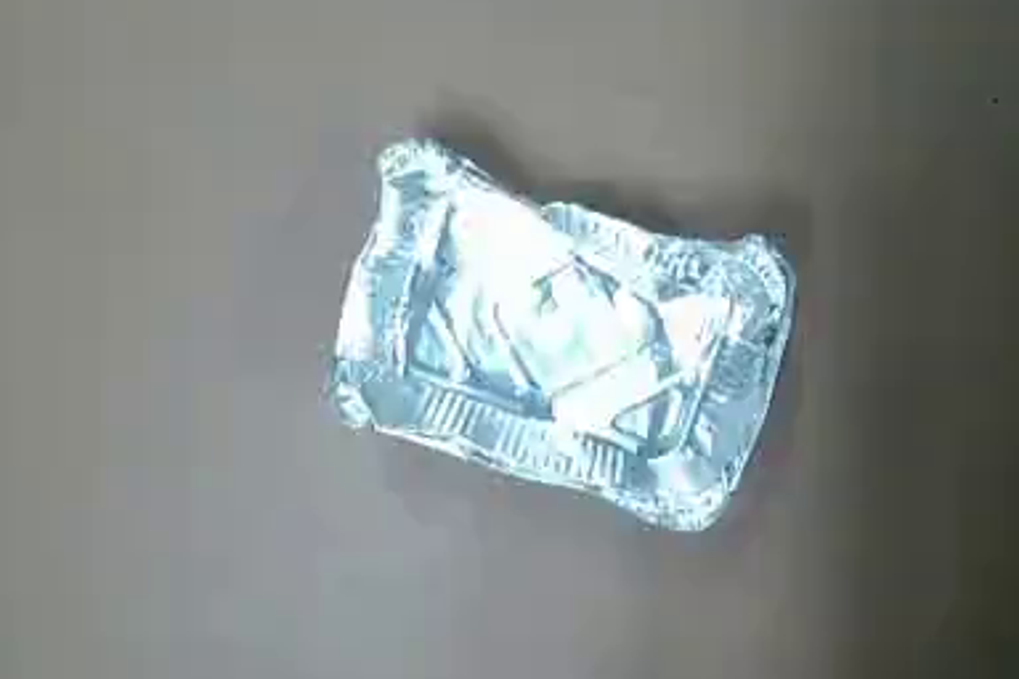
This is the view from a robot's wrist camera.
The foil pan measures 147 millimetres across.
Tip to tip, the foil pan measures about 234 millimetres.
